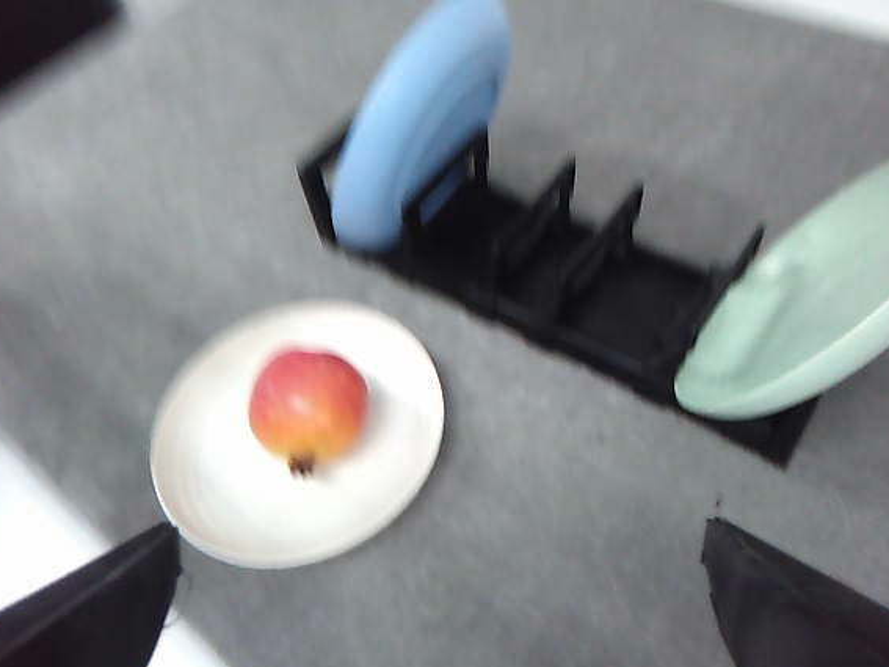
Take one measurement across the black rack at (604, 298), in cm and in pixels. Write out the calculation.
True size ≈ 12.9 cm
Edge pixels: (567, 354), (642, 200)
Apparent size = √((642 − 567)² + (354 − 200)²) = 171 px
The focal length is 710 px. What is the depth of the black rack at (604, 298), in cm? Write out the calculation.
Depth = focal length × true size ÷ apparent size = 710 × 12.9 ÷ 171 = 53.6 cm
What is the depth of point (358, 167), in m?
0.457
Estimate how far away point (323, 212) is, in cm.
58.6
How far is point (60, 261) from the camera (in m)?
0.651
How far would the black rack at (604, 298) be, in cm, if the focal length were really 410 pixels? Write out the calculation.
Depth = focal length × true size ÷ apparent size = 410 × 12.9 ÷ 171 = 30.9 cm
